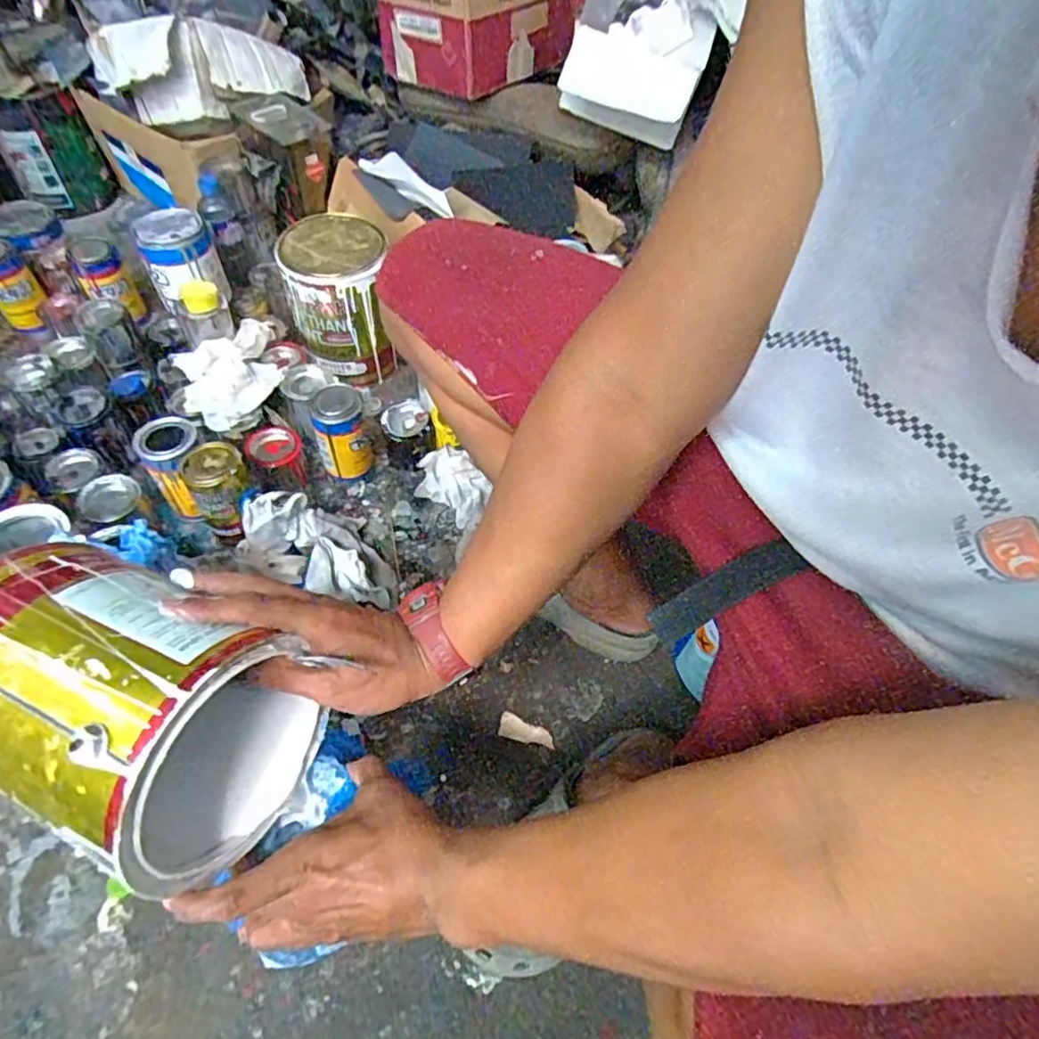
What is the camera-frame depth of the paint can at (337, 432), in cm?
88.3
